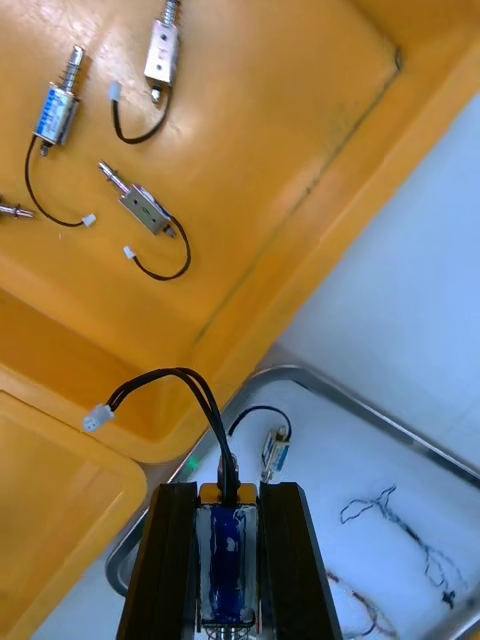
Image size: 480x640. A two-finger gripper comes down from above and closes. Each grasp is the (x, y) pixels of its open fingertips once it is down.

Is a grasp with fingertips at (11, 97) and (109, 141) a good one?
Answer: Yes

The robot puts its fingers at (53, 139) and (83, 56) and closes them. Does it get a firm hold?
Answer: No

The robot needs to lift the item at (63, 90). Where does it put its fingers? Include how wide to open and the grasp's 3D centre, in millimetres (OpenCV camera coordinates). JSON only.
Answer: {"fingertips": [[38, 81], [98, 111]], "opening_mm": 36, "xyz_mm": [-94, -124, 226]}

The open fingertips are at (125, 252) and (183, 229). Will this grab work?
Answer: No

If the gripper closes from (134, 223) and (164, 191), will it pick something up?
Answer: Yes

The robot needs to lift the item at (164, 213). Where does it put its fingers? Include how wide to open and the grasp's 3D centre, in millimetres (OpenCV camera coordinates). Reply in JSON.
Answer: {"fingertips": [[129, 228], [169, 186]], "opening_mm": 37, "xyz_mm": [-52, -65, 249]}

